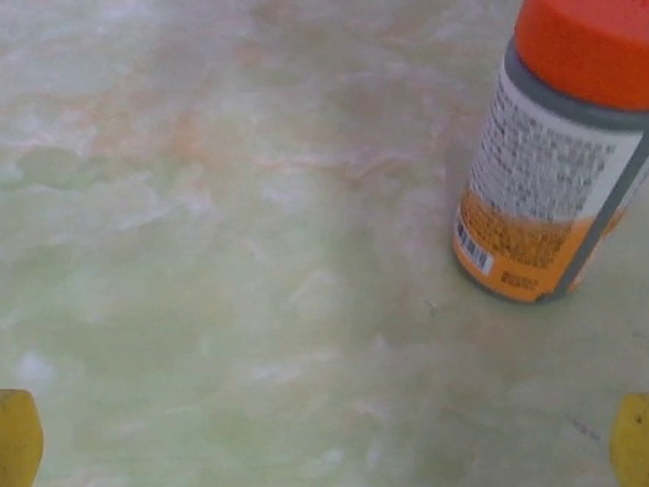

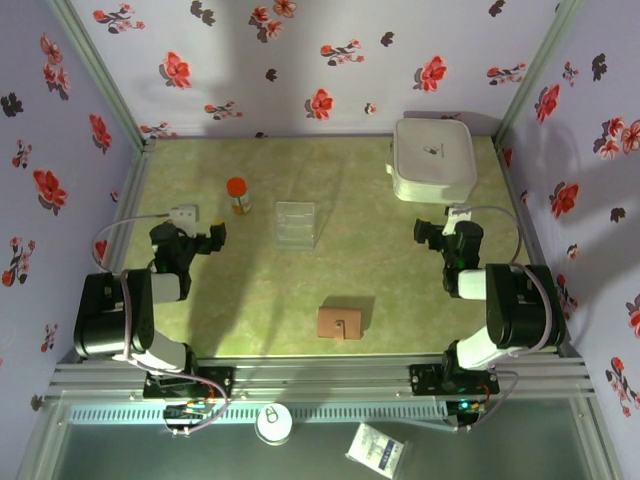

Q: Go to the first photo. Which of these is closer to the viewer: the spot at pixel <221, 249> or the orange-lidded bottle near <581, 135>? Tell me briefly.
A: The orange-lidded bottle near <581, 135> is closer to the camera.
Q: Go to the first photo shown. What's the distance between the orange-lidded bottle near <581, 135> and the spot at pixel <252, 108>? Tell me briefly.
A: My estimate is 0.175 metres.
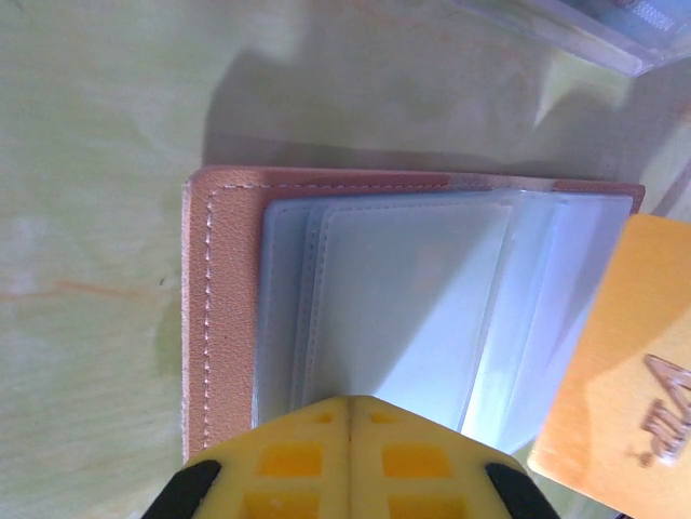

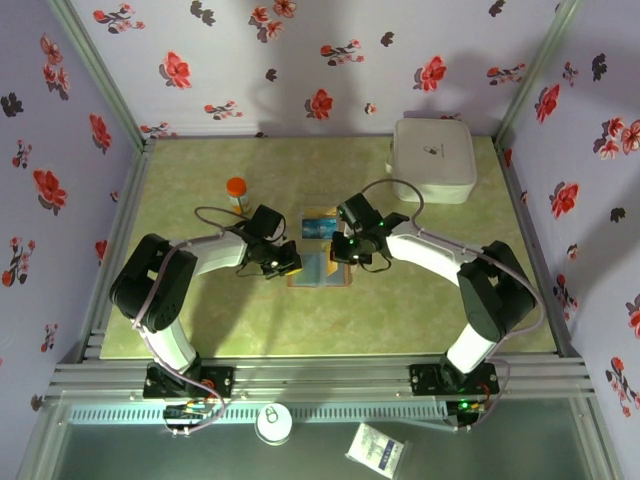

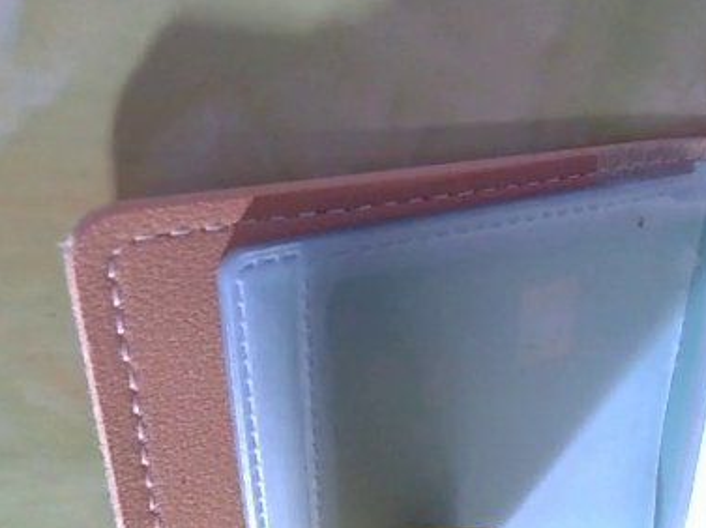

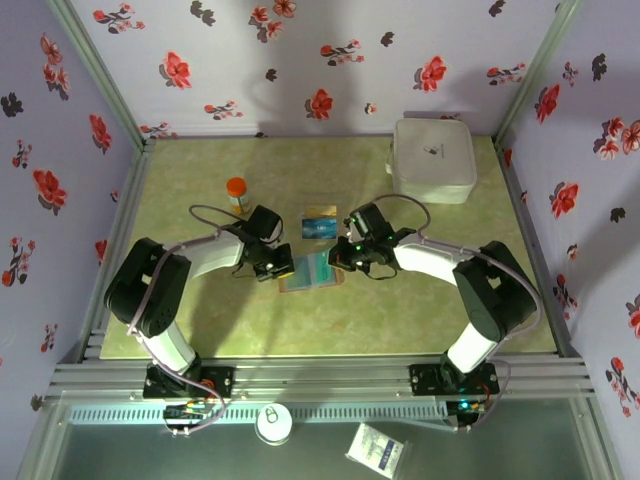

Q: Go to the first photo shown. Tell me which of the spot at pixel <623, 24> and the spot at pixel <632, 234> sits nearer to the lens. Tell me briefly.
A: Pretty sure it's the spot at pixel <623, 24>.
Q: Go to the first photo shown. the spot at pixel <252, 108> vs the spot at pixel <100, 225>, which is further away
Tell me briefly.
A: My answer is the spot at pixel <252, 108>.
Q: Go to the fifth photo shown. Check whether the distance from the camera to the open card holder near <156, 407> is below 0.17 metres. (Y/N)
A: Y
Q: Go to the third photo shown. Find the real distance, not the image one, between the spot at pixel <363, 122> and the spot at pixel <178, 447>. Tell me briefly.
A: Approximately 0.075 metres.
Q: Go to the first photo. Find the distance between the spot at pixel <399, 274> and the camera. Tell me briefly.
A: Maybe 0.222 metres.
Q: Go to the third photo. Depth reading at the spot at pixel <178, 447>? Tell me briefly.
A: It's about 0.085 metres away.
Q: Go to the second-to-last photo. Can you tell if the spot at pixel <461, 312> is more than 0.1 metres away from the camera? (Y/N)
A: N
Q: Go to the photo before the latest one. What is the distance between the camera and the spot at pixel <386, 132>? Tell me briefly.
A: About 0.080 metres from the camera.
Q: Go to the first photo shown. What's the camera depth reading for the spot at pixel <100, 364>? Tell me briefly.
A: Roughly 0.195 metres from the viewpoint.
